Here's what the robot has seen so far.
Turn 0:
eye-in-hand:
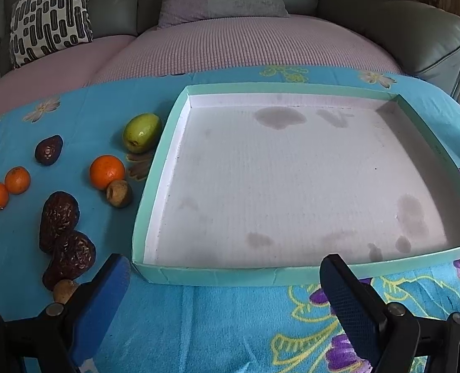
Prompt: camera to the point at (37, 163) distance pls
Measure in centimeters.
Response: about 26.6 centimetres

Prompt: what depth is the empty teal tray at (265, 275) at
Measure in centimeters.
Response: about 14.2 centimetres

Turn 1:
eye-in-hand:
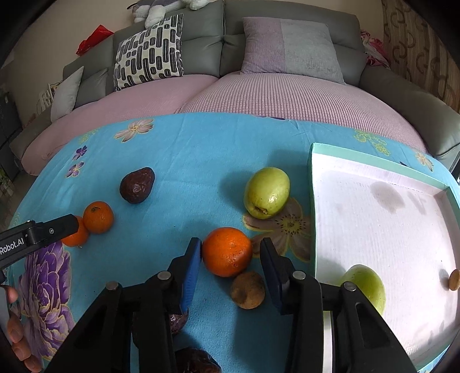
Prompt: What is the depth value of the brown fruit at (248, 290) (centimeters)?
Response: about 9.6 centimetres

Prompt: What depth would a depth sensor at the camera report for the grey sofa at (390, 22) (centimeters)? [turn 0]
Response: about 46.9 centimetres

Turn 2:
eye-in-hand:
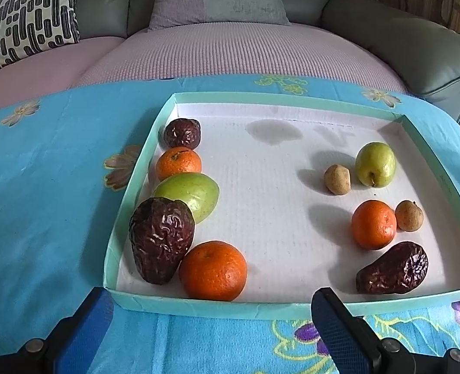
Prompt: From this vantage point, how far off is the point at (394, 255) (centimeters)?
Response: about 14.8 centimetres

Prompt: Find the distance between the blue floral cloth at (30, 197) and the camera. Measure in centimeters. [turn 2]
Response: about 21.3 centimetres

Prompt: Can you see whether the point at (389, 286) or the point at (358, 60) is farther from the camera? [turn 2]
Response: the point at (358, 60)

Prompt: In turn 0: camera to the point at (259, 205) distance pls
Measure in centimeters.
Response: about 20.5 centimetres

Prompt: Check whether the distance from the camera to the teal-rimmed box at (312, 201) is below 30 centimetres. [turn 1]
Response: yes

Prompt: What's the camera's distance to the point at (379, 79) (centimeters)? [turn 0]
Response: about 36.6 centimetres

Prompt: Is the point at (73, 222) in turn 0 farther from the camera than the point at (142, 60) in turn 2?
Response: no

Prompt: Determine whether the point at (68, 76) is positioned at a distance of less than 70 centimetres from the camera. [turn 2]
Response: yes

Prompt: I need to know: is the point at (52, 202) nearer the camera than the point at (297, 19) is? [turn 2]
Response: yes

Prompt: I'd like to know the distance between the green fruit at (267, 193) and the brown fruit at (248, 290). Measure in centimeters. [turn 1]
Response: about 7.3 centimetres

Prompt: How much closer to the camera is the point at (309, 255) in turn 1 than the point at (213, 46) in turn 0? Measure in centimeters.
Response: 34.7 centimetres

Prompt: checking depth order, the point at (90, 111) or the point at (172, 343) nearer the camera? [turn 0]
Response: the point at (172, 343)

